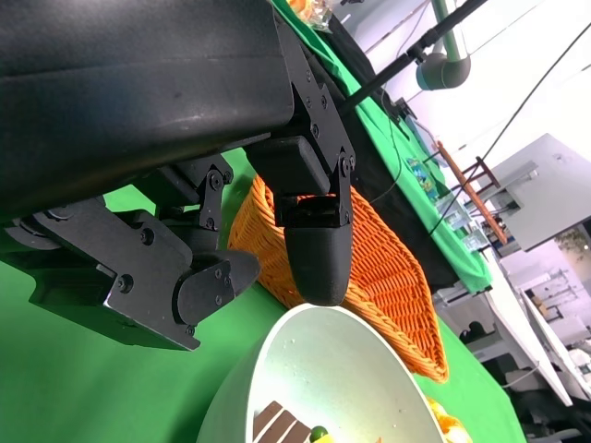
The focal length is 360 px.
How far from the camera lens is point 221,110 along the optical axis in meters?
0.069

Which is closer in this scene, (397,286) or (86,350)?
(86,350)

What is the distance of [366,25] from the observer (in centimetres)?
153.7

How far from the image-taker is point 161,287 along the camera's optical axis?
0.089 m

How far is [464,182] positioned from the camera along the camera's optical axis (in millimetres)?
1088

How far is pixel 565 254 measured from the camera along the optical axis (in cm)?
692.8

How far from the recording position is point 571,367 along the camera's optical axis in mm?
2208

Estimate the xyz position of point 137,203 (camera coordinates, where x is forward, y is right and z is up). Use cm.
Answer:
(29.3, -13.4, 1.5)

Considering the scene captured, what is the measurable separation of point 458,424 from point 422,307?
0.445 ft

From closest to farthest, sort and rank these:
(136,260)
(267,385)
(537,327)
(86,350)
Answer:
1. (136,260)
2. (86,350)
3. (267,385)
4. (537,327)

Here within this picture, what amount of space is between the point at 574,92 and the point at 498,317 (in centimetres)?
126.0

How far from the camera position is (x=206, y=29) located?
2.61 inches

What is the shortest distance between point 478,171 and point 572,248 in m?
7.108

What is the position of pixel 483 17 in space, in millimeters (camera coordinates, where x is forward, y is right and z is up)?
(1633, 828, 937)

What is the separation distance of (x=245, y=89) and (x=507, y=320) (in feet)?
4.518

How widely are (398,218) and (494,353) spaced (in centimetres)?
78.6

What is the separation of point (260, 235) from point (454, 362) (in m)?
0.536

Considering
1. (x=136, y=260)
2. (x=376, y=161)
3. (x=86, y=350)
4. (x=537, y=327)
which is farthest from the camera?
(x=537, y=327)

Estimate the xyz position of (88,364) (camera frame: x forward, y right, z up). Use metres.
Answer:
(0.204, -0.122, -0.081)

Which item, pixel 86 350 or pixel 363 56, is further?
pixel 363 56

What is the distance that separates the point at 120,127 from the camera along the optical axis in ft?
0.176

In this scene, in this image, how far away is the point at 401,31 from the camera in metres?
1.615
